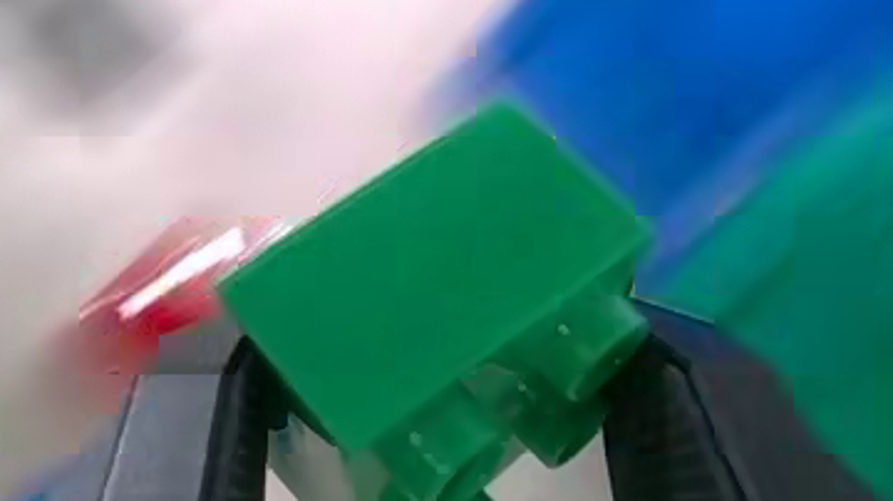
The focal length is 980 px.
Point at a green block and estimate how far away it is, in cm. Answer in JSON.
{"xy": [442, 323], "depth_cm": 8.2}
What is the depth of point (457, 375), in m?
0.079
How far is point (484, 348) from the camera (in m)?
0.080
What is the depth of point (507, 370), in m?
0.088
